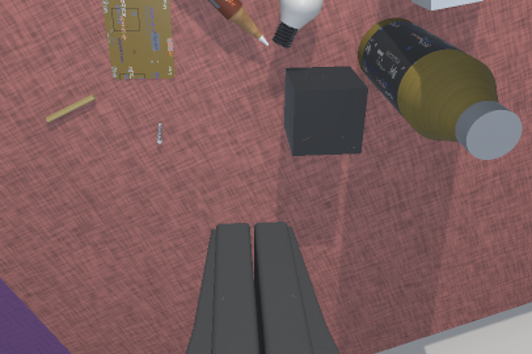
How far apart are the jaw tips and the card at [138, 25]? I need it in centimetres. A rough figure will do. Write numbers in words.
Thirty-one centimetres.

fingers to the cube at [324, 110] how far
I need it in centimetres. A rough figure will do. Write numbers in words.
Twenty-seven centimetres.

If the end effector should aim straight at the bulb at [298, 8], what in-plane move is needed? I need it in centimetres. A rough figure will do. Write numbers in words.
Five centimetres to the right, one centimetre up.

